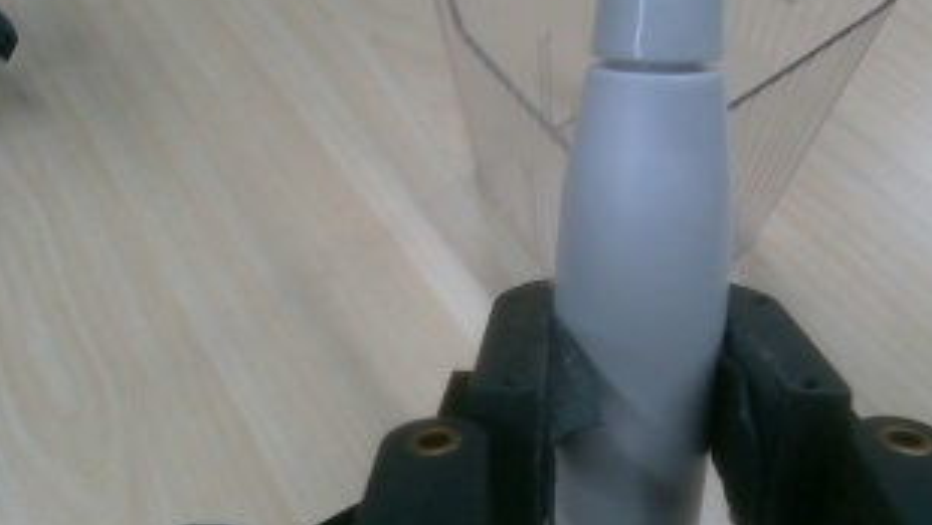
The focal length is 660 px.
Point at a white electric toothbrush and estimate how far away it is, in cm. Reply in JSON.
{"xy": [643, 236], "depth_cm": 8.3}
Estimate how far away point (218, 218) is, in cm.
26.9
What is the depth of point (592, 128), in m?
0.084
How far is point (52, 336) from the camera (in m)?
0.243
